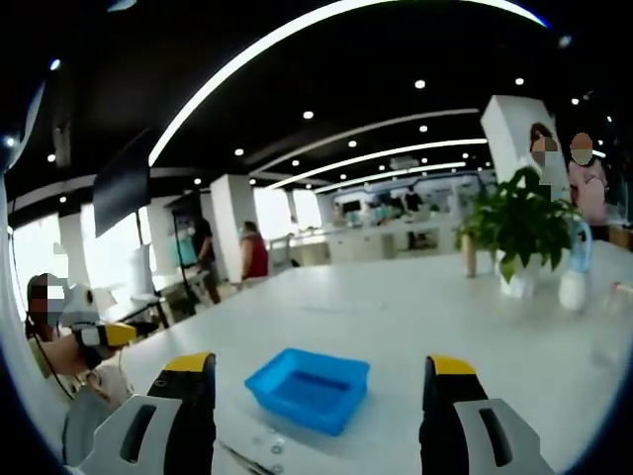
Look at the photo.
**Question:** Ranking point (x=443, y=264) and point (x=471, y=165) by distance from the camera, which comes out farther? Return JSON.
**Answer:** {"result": "point (x=471, y=165)"}

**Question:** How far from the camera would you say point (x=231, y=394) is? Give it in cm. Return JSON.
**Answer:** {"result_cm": 30.9}

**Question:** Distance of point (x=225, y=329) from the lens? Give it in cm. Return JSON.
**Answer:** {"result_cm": 61.4}

